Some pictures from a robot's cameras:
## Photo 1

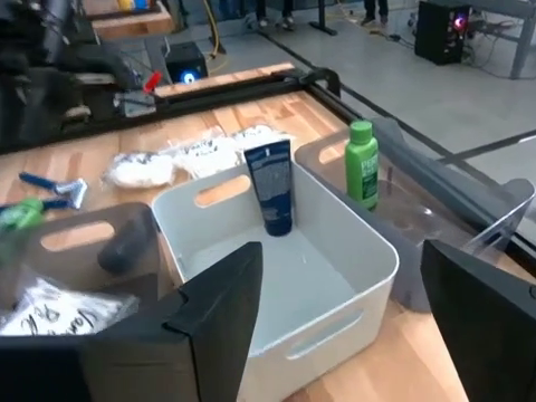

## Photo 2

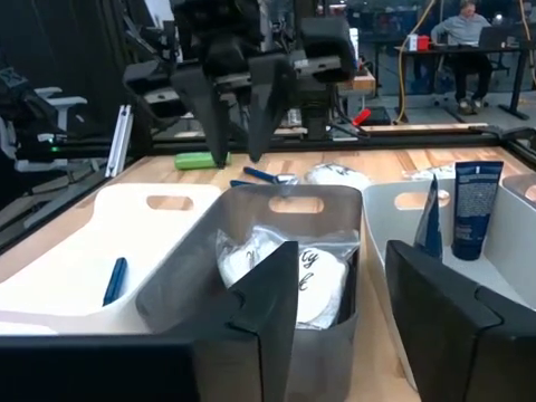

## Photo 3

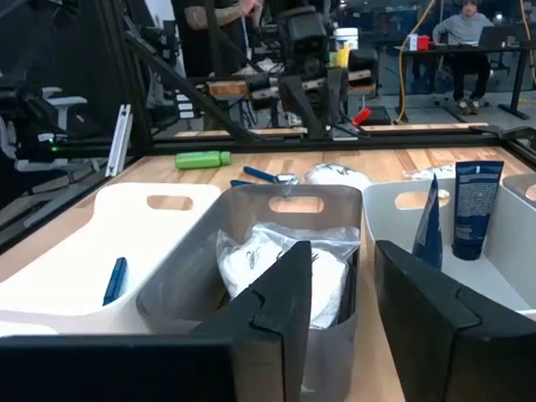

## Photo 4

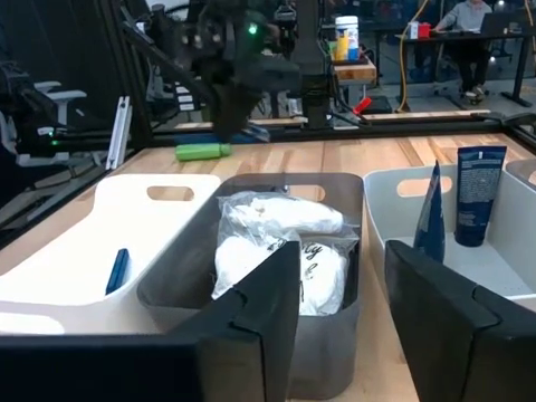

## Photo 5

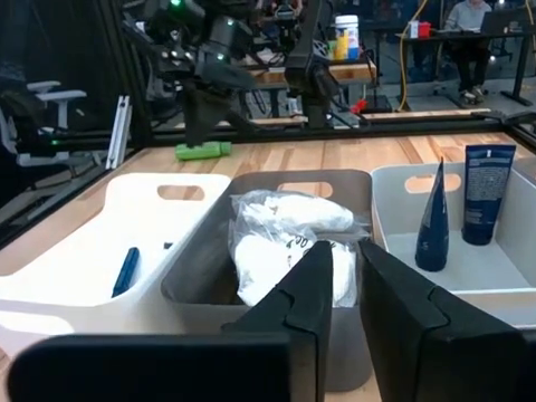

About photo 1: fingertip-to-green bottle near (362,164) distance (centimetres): 28.0
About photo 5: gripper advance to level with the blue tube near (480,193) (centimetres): 23.3
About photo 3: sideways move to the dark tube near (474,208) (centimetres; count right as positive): 14.4
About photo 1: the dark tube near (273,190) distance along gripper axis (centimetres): 24.3
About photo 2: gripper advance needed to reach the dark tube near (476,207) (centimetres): 23.4
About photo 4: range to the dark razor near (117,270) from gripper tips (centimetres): 32.2
